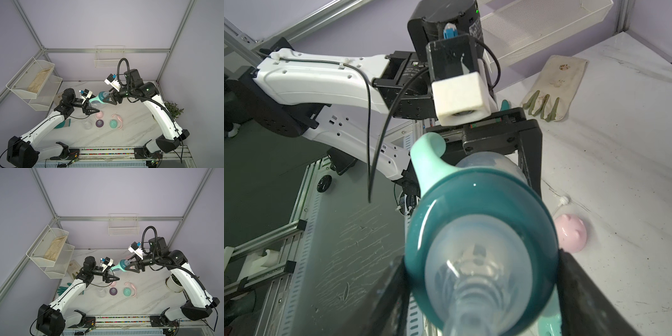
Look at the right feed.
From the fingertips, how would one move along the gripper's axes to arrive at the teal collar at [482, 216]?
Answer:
Should be 0.0 in to the right, 1.3 in up and 0.2 in back.
